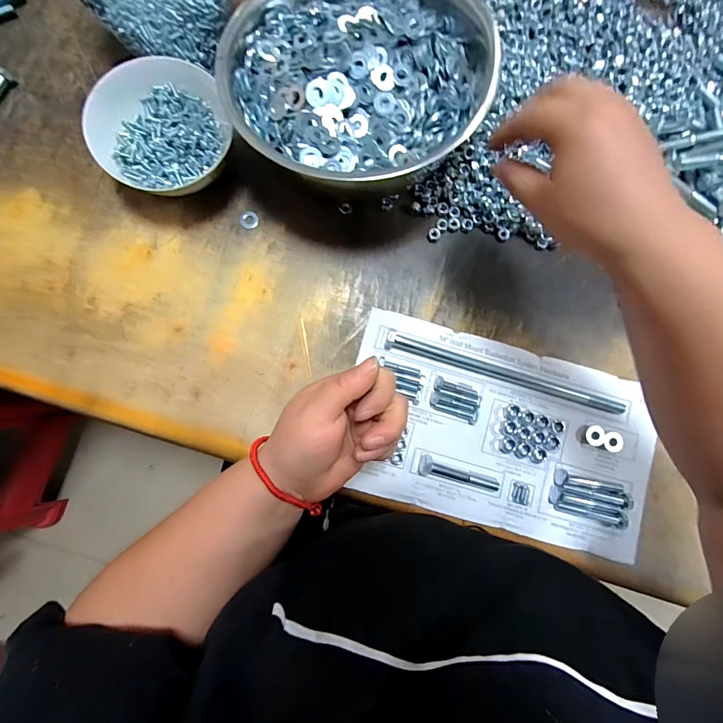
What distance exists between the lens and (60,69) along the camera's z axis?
0.396 m

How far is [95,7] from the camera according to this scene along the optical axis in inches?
13.21

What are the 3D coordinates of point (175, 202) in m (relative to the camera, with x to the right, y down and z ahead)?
(-0.199, -0.171, 0.385)

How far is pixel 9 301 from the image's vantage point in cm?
35.7

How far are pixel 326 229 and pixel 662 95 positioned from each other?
418mm

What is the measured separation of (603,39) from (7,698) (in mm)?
793

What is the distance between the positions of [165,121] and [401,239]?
0.268 m

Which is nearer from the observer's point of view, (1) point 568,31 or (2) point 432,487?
(2) point 432,487

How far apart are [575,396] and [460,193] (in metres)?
0.253

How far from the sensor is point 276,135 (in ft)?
1.072

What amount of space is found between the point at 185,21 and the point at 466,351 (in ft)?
1.412

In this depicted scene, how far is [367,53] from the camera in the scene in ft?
1.070

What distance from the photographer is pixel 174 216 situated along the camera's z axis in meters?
0.384

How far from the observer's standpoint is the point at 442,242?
0.400 meters

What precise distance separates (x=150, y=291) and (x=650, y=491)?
1.883 feet

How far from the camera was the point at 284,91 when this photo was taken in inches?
12.71

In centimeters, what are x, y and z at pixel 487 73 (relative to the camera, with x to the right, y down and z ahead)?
(11.3, -25.7, 32.0)

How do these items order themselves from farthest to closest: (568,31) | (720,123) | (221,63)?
(568,31) → (720,123) → (221,63)

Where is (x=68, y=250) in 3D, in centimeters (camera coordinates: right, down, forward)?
(-30.4, -11.5, 37.1)

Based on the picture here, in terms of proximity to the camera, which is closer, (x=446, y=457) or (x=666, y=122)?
(x=446, y=457)

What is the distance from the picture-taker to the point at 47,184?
0.377m

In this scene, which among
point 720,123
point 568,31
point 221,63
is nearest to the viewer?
point 221,63
